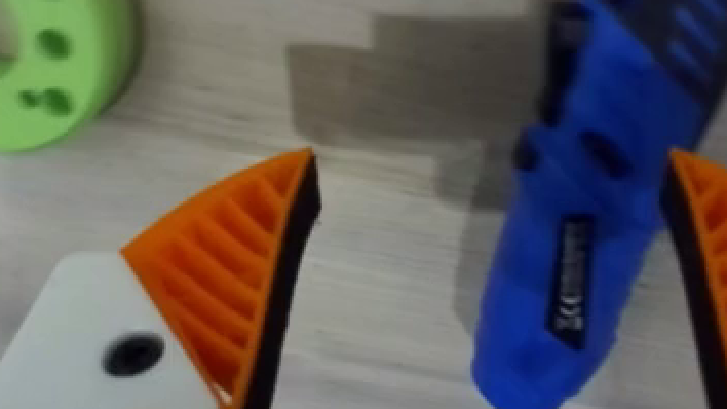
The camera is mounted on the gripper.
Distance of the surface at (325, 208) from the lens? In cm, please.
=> roughly 27.5 cm
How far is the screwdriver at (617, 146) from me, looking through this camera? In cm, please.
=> roughly 19.9 cm
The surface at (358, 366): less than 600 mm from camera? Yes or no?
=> yes
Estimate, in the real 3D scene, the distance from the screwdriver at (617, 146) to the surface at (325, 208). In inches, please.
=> roughly 4.5 in
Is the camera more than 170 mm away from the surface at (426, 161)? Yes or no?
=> yes
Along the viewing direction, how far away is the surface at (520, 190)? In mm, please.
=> roughly 223 mm
